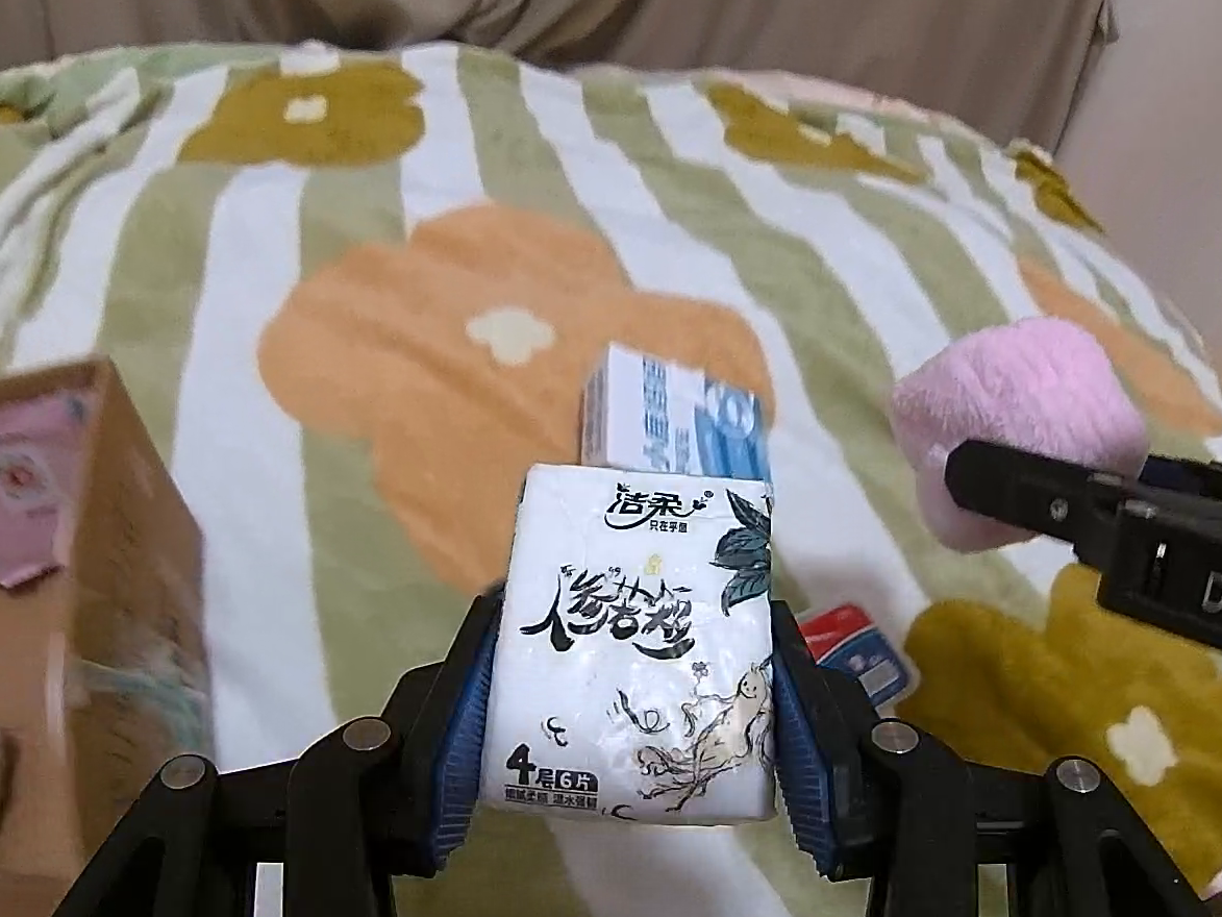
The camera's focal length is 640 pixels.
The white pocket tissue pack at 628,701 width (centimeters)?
About 4.5 cm

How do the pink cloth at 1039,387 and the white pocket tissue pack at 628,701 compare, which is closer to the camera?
The white pocket tissue pack

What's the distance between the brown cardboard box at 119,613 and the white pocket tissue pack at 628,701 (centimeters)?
About 14.1 cm

